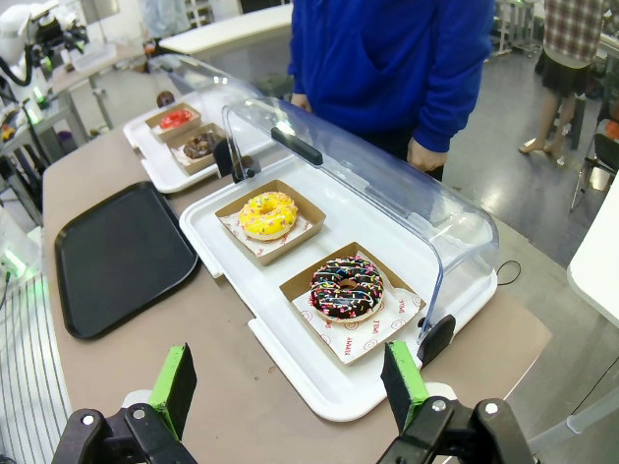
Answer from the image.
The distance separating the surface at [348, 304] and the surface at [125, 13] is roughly 489.6 centimeters.
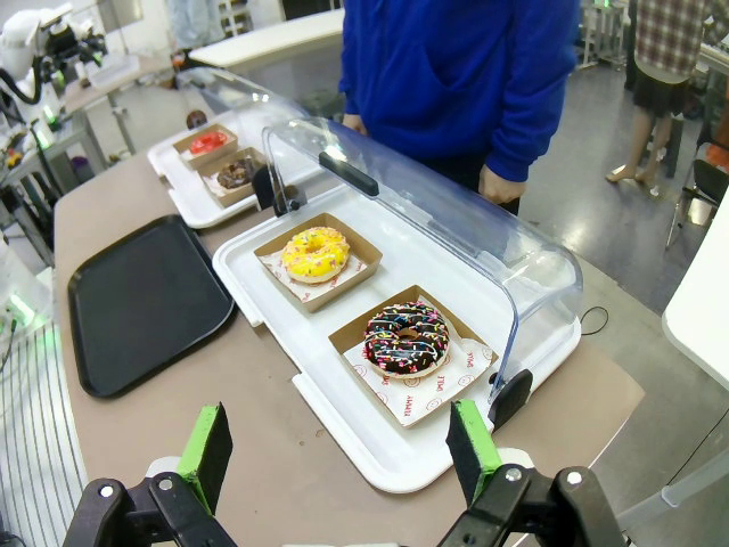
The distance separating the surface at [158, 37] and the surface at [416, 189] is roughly 479.0 centimeters.
